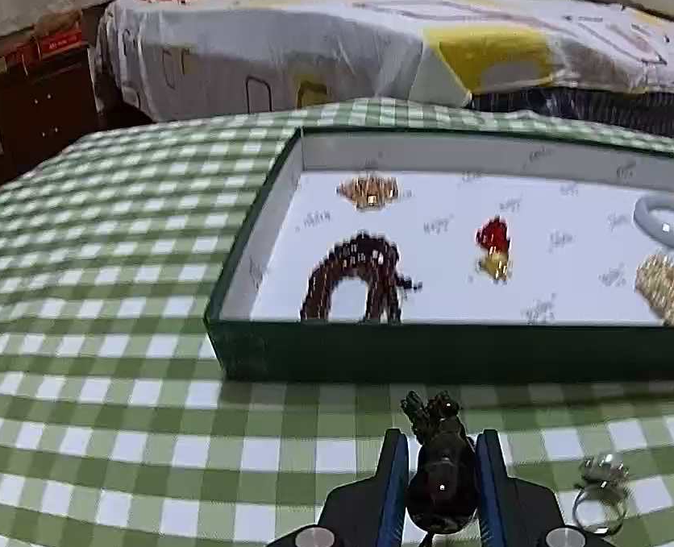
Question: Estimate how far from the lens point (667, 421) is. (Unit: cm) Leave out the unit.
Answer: 16.5

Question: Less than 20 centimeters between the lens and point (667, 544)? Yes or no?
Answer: Yes.

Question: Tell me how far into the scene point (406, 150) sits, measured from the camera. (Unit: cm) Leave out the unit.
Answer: 34.5

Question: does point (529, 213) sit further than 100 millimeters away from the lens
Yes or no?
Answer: Yes.

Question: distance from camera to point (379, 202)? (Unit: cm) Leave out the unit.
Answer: 31.1

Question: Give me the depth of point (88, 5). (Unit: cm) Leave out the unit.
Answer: 178.3

